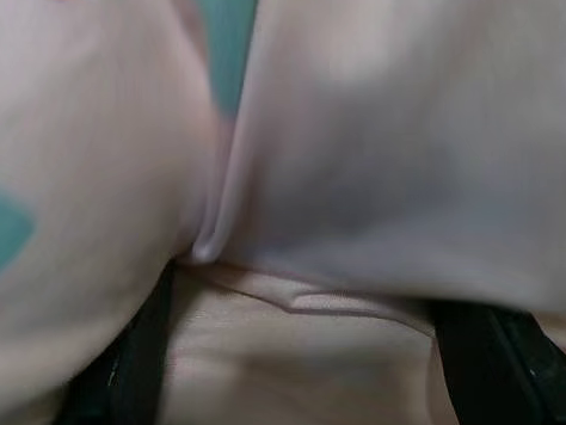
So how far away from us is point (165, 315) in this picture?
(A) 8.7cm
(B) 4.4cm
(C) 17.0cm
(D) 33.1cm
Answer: A
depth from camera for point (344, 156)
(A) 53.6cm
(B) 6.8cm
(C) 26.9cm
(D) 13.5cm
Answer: B
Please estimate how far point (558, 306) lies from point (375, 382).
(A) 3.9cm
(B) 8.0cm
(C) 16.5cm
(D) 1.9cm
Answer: A
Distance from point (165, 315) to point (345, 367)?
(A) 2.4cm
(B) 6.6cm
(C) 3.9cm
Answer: C
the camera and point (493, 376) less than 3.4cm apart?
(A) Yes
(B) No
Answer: B
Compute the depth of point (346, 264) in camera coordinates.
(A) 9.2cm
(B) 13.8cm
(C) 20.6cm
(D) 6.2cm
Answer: A
